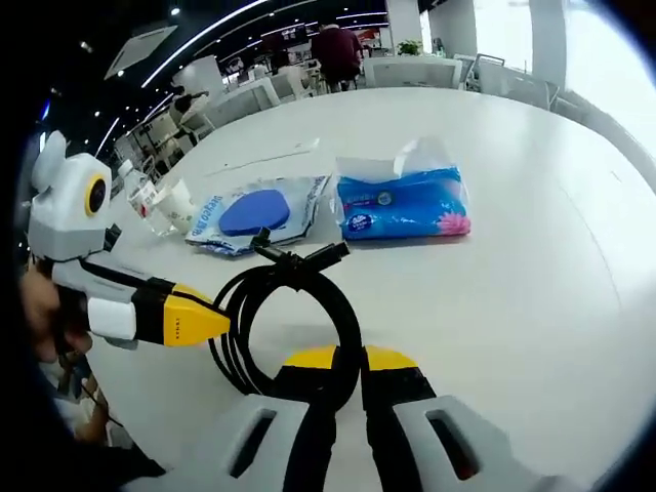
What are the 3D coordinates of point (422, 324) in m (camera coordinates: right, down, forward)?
(0.066, 0.063, 0.170)

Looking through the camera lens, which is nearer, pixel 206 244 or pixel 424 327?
pixel 424 327

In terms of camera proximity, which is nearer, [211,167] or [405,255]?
[405,255]

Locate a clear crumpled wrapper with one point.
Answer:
[179,205]

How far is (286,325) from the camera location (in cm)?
19.1

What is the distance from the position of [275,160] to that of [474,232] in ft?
1.262

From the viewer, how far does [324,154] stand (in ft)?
1.234

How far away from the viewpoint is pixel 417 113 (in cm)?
46.7

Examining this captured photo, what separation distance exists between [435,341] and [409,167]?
0.164 m

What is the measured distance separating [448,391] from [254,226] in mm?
277

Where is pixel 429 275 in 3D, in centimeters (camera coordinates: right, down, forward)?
(8.1, 2.4, 19.6)

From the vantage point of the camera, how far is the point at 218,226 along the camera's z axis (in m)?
0.289

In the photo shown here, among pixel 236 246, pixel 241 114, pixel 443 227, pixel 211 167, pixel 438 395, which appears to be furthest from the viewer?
pixel 241 114

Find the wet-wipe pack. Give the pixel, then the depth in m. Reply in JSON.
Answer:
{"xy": [256, 214], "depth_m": 0.277}

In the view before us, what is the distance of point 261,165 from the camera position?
406 mm

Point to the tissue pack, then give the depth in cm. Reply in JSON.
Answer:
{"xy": [405, 204], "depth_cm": 21.4}

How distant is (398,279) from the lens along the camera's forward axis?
0.201m

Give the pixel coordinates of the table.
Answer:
[533,277]

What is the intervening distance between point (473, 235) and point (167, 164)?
481.0cm

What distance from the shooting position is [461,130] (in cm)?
38.0

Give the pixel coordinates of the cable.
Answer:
(291, 309)

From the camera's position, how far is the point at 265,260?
24.2 cm
